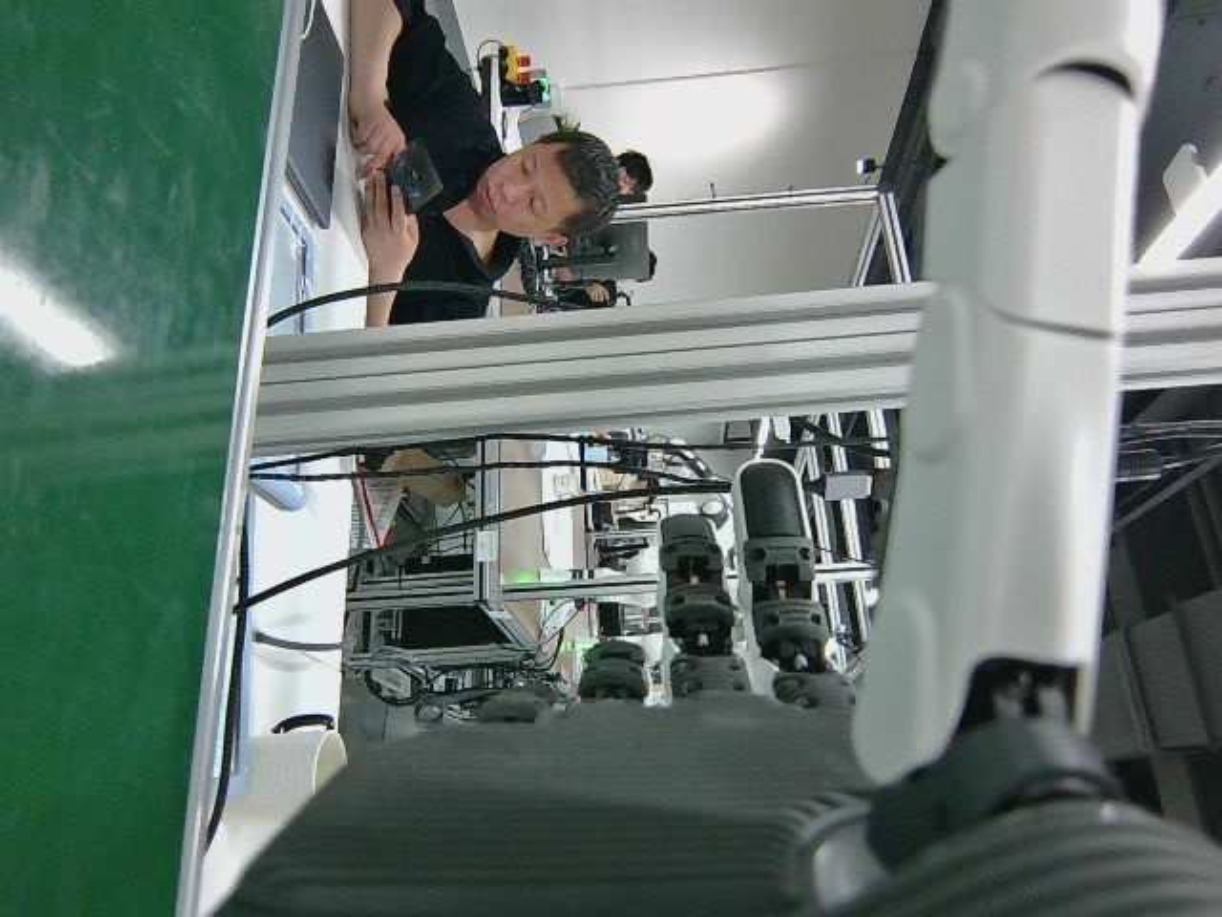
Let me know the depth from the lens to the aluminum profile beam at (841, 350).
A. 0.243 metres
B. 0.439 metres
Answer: B
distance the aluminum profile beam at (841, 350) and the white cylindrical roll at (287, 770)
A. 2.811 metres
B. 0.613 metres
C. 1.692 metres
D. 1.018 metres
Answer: B
